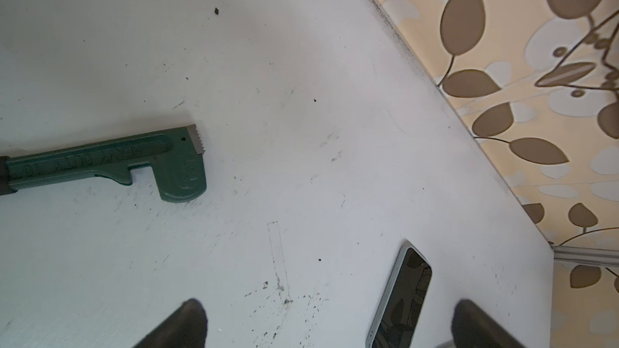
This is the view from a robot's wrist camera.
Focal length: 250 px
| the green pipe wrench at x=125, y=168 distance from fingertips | 0.198 m |
